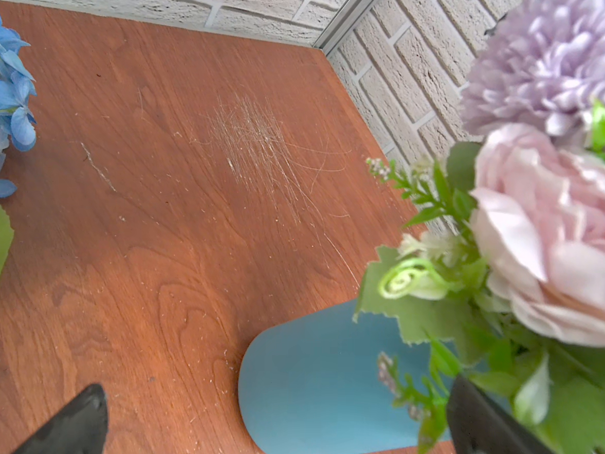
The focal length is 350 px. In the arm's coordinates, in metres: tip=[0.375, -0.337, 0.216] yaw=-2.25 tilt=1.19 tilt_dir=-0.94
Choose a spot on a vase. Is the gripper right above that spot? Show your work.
Vase: at (317, 410)
Spot straight below the gripper: (110, 448)
Offset right in the image ≈ 0.106 m
Offset up in the image ≈ 0.017 m
Image right, in the arm's axes = (cos(yaw), sin(yaw)) = (cos(-2.25), sin(-2.25)) = (-0.628, -0.778)
Image up, in the arm's axes = (-sin(yaw), cos(yaw)) = (0.778, -0.628)
Move = offset right × image right + offset up × image up = 0.106 × (-0.628, -0.778) + 0.017 × (0.778, -0.628) = (-0.053, -0.093) m
Target = tip + move = (0.375, -0.337) + (-0.053, -0.093) = (0.322, -0.430) m
Distance to move = √((-0.053)² + (-0.093)²) = 0.107 m
Lined up (within 0.02 m)? 0.107 ≥ 0.02, so no
